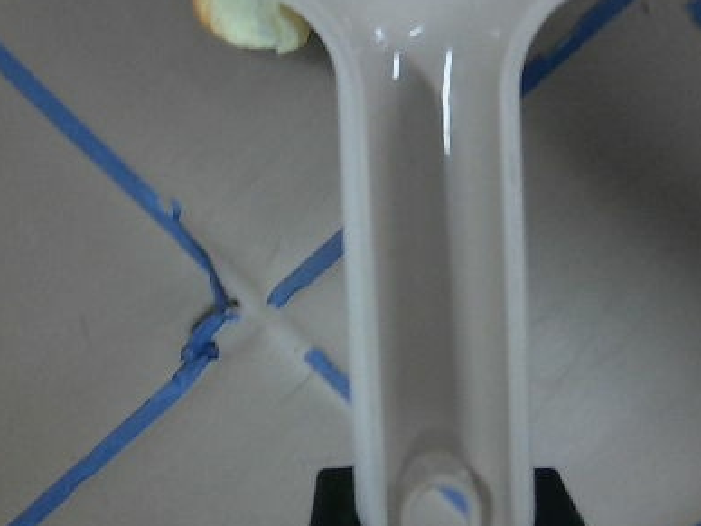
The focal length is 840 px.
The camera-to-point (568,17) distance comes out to 0.361 m.
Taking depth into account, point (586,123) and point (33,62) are 0.247 m apart.
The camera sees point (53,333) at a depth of 0.403 m.
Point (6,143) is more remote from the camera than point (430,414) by 0.227 m.
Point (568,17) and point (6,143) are 0.256 m apart.
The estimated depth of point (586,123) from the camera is 0.374 m.
